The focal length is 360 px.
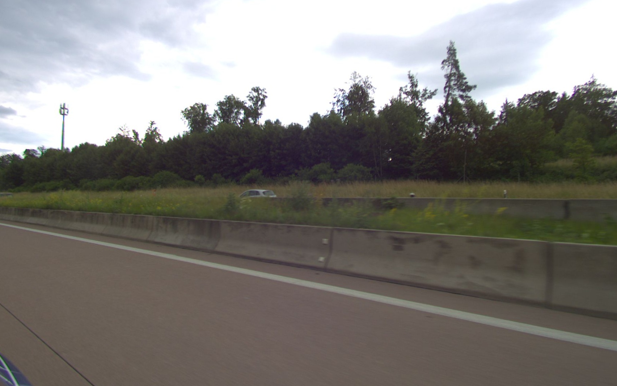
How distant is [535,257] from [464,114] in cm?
3875

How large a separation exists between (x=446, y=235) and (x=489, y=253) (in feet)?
2.08

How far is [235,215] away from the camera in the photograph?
9.23 m

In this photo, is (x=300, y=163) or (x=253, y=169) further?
(x=253, y=169)

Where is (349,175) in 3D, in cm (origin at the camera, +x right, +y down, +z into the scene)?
(454, -187, 4054)

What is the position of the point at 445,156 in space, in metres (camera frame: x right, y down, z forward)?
(15.15, -3.97, 40.59)

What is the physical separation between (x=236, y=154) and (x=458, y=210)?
56636 mm

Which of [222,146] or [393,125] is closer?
[393,125]

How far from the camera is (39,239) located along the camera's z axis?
12467mm

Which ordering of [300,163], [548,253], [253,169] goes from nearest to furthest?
[548,253], [300,163], [253,169]

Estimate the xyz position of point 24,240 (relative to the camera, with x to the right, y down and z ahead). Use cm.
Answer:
(-1000, 162, 1232)

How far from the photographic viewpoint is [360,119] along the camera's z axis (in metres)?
52.5

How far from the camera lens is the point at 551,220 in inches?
260

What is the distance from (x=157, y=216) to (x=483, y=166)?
35.5 meters

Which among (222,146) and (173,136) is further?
(173,136)

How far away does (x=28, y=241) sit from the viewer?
1197 centimetres

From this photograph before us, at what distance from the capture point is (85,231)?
1433cm

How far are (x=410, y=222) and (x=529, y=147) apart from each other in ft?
124

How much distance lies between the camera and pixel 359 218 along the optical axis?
702cm

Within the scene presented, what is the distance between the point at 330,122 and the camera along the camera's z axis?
51.4 m

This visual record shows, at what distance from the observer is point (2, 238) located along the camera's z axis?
42.4ft

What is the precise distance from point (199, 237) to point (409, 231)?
578 centimetres

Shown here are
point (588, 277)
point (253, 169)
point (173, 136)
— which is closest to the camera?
point (588, 277)
